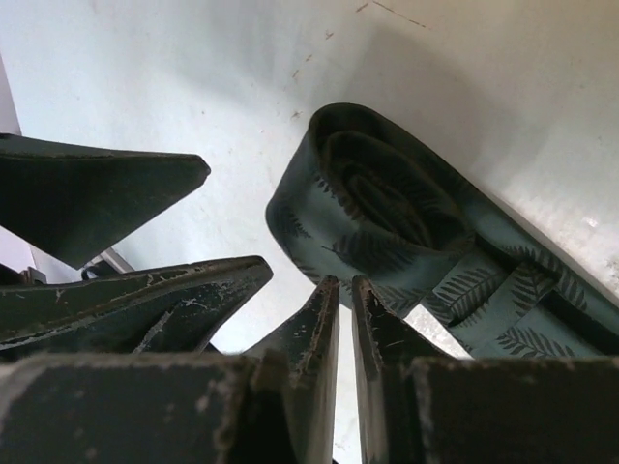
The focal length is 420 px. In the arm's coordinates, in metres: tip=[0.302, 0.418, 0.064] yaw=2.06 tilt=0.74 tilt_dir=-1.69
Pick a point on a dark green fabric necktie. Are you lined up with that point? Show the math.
Dark green fabric necktie: pixel (377, 215)
Where the gripper would land if lowered straight down: (352, 276)
Error right in the picture: about -0.001 m
Error up in the picture: about 0.017 m
Picture right, in the arm's axes = (cos(yaw), sin(yaw)) = (cos(2.06), sin(2.06)) = (-0.470, 0.883)
Picture up, in the arm's axes = (-sin(yaw), cos(yaw)) = (-0.883, -0.470)
Move = error right * picture right + error up * picture up = -0.001 * (-0.470, 0.883) + 0.017 * (-0.883, -0.470) = (-0.015, -0.009) m
Target = tip + move = (0.302, 0.418) + (-0.015, -0.009) = (0.287, 0.409) m
Distance to move = sqrt((-0.015)^2 + (-0.009)^2) = 0.017 m
Lined up (within 0.02 m)? 0.017 < 0.02, so yes
